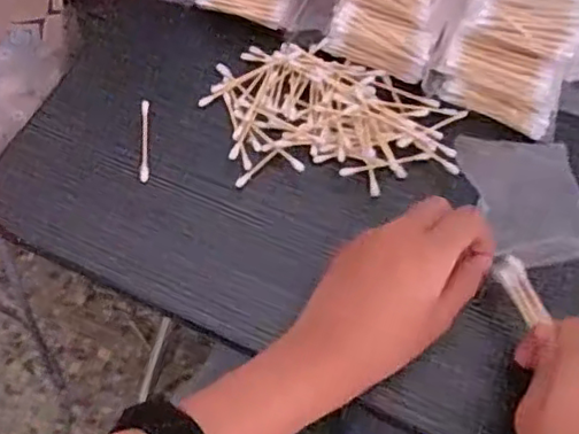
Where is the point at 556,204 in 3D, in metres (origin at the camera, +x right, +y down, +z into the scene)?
(0.155, -0.008, 0.453)

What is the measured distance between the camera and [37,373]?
0.839 m

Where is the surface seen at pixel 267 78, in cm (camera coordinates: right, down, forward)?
(-1.9, -10.1, 50.1)

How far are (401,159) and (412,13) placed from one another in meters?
0.096

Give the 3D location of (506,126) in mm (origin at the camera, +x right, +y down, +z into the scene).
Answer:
(144, -63, 509)

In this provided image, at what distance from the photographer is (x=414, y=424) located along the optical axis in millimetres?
427

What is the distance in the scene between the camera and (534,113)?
1.628 feet

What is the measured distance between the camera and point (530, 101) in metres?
0.493

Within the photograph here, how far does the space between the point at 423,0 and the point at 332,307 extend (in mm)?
214

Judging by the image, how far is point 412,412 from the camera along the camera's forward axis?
16.85 inches

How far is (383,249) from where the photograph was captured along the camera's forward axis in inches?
14.77

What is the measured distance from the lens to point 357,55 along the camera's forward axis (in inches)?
20.65

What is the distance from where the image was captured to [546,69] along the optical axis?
1.575 ft

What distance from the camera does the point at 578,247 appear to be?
0.428 m

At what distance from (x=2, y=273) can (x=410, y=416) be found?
0.664 metres
